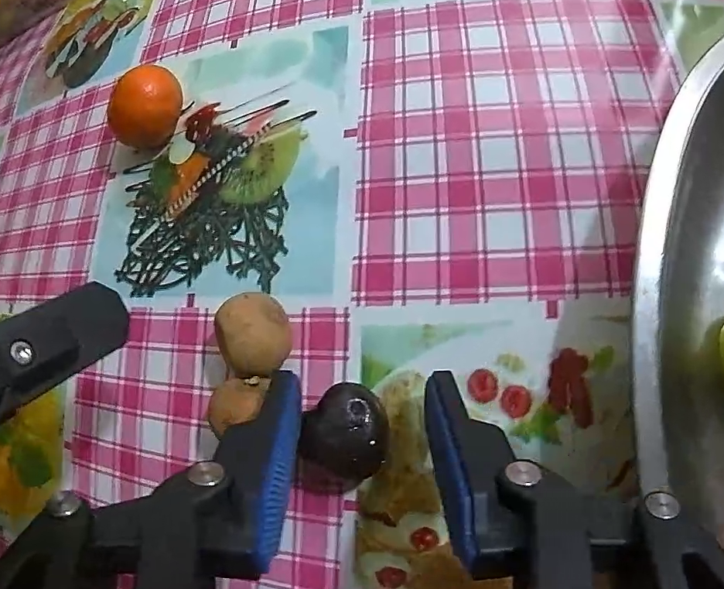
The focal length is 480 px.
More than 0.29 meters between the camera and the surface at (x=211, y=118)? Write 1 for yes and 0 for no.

0

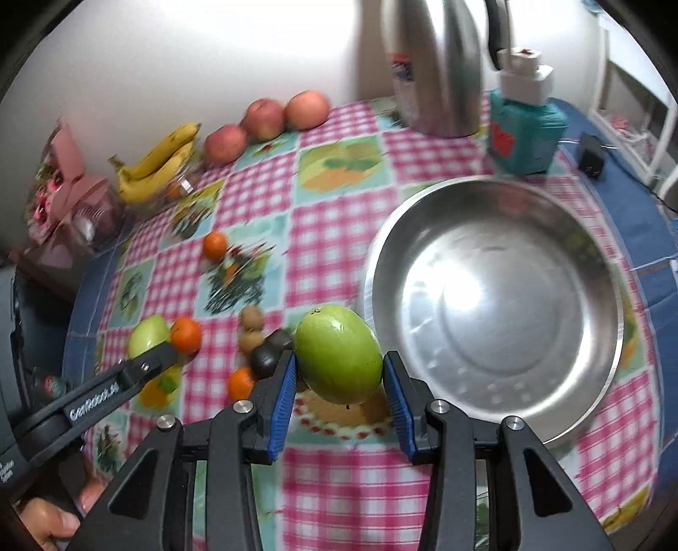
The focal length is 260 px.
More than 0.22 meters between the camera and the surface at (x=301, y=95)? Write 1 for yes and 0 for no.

1

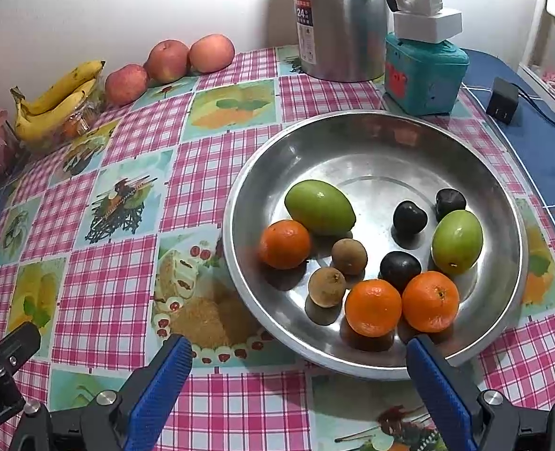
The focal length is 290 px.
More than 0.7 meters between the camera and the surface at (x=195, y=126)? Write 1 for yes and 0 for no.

0

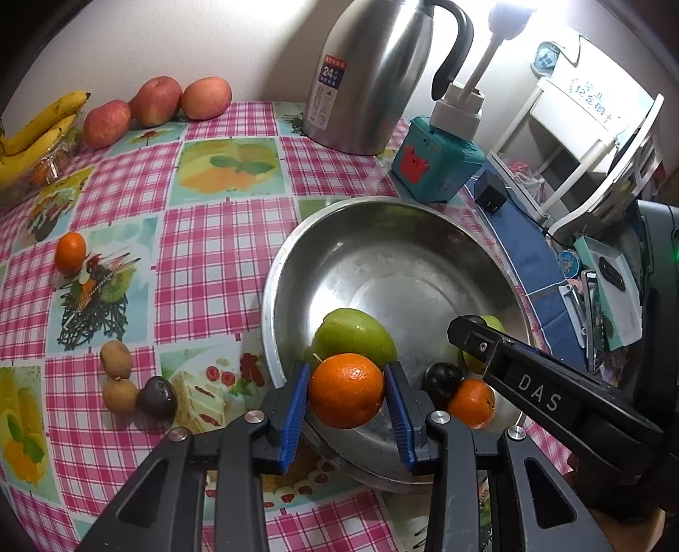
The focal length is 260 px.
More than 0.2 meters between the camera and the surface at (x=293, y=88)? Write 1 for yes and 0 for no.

1

